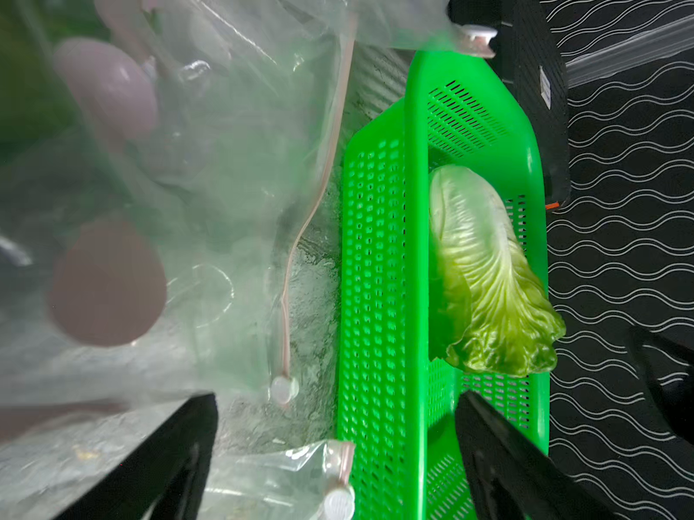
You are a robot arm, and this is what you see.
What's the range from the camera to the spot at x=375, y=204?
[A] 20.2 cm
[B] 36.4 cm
[A]
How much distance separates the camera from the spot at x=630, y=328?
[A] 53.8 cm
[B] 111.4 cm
[A]
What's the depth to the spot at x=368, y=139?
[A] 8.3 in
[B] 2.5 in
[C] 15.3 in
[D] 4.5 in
[A]
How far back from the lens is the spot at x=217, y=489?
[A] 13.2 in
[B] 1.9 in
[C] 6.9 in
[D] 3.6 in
[C]
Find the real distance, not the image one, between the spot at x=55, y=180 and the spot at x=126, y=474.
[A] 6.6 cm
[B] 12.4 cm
[B]
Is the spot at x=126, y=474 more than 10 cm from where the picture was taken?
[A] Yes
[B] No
[B]
